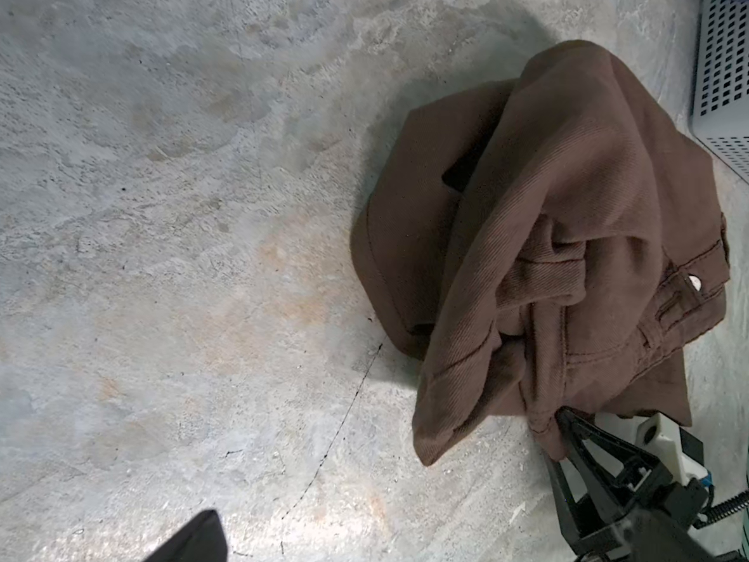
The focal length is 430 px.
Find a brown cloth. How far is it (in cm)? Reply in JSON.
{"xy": [541, 262], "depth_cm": 25.0}
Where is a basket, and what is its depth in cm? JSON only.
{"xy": [739, 127], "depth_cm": 49.1}
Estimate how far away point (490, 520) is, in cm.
35.2
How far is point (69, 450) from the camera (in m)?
0.203
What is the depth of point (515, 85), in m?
0.273
